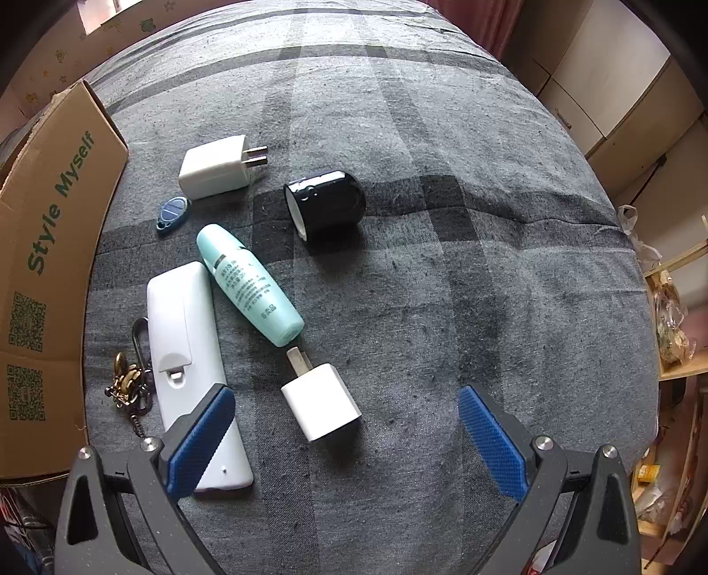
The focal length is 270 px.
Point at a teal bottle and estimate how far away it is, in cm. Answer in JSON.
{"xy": [250, 285], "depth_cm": 13.1}
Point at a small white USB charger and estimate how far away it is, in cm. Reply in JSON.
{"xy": [320, 400], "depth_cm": 11.7}
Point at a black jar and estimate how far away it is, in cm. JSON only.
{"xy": [327, 203], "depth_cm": 13.8}
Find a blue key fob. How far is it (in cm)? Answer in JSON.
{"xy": [173, 212], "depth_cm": 16.1}
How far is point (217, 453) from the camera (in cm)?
11.6
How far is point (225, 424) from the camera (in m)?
0.10
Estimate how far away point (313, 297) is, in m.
0.15
